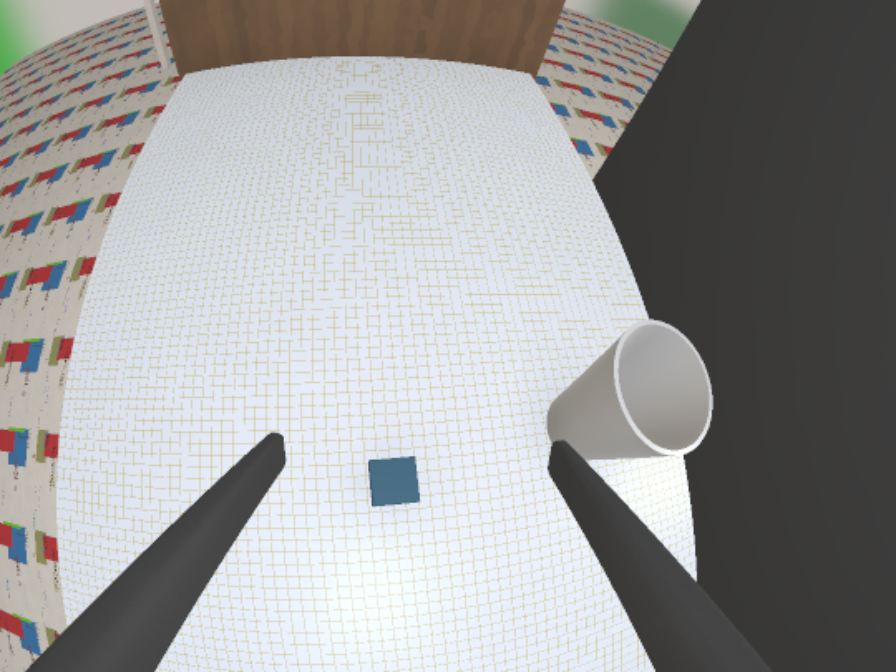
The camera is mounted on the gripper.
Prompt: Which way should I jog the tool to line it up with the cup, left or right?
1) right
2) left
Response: 1)

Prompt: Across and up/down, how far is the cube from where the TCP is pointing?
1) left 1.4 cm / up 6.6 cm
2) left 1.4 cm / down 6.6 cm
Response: 2)

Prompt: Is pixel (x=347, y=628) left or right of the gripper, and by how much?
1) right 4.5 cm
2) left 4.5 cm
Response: 2)

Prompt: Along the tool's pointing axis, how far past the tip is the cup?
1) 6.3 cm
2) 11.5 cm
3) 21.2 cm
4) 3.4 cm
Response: 2)

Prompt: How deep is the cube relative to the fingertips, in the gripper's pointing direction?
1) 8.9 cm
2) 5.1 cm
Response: 1)

